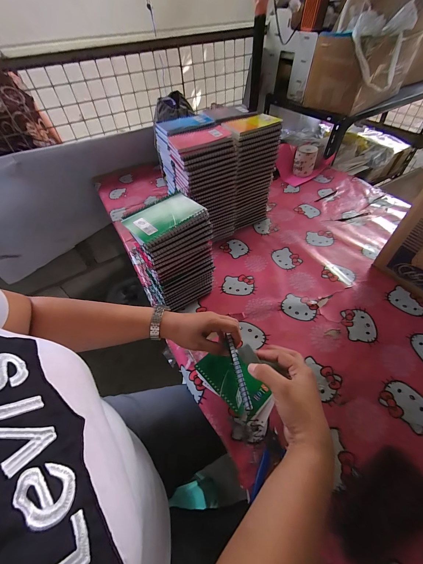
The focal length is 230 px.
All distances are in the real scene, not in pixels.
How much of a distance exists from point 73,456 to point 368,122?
210.9cm

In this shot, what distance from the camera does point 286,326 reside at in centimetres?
52.7

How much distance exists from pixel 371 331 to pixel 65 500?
0.57m

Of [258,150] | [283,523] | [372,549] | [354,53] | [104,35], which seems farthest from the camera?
[104,35]

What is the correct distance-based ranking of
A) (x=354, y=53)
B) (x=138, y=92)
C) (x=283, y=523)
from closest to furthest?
(x=283, y=523), (x=354, y=53), (x=138, y=92)

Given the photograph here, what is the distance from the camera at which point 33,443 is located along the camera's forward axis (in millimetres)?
167

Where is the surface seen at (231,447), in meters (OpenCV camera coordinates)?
(0.033, 0.277, 0.388)

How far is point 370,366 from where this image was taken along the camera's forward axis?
0.46 m

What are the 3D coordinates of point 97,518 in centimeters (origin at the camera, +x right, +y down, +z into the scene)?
(-7.8, 16.2, 15.9)

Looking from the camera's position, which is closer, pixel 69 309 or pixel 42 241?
pixel 69 309

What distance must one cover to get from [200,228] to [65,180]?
0.83m

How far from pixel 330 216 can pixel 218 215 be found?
1.310 feet

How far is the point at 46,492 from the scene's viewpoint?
150mm

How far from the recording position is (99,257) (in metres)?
1.21

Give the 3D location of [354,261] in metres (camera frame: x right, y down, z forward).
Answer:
(0.398, -0.056, 0.644)

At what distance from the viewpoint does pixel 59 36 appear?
1578 millimetres

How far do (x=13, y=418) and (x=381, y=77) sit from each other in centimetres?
133.8

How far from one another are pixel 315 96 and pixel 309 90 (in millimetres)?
40

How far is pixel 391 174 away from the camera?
1364 millimetres

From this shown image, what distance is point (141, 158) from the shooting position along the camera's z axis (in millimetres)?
1013

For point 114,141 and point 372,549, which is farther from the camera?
point 114,141

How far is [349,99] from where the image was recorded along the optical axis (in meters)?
0.84

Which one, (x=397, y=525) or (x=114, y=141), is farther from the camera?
(x=114, y=141)
